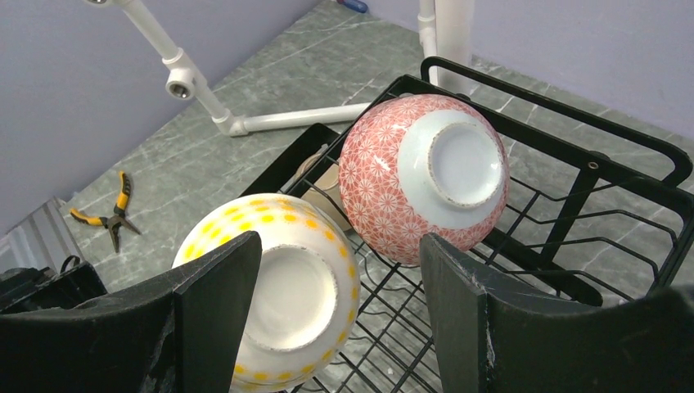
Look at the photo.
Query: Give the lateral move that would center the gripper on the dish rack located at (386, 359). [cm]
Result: right 4 cm
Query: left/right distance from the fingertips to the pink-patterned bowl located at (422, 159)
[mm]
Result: right 42 mm
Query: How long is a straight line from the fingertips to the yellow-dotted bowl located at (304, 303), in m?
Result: about 0.05 m
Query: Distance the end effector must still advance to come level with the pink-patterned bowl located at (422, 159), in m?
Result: about 0.05 m
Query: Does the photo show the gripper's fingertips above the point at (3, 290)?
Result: yes
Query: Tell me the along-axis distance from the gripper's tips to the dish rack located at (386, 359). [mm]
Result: about 36 mm
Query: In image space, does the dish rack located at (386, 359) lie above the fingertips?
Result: no
